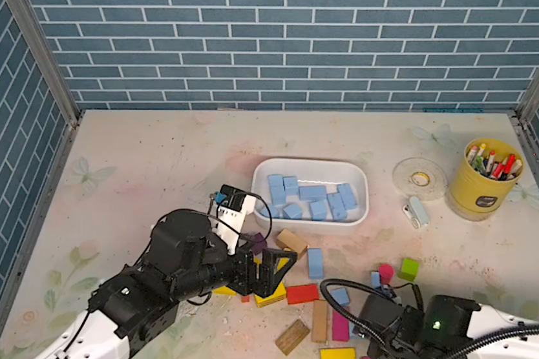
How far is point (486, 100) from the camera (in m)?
1.255
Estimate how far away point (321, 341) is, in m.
0.862
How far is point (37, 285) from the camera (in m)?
0.941
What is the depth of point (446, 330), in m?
0.564
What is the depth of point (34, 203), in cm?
110.2
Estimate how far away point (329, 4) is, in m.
1.029
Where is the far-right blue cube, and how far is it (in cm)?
(319, 210), 102.9 cm
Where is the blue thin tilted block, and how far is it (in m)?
(338, 211), 1.034 m
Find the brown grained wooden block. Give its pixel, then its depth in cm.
(291, 337), 85.7 cm
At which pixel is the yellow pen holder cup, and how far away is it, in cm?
(488, 170), 99.9 cm
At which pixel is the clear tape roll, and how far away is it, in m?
(423, 179), 1.100 m
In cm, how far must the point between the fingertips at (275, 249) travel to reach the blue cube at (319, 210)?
29.4
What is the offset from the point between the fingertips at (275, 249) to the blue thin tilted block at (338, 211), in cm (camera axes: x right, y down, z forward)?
13.3, -2.7, 28.2
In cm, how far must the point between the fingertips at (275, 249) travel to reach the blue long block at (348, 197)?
34.8
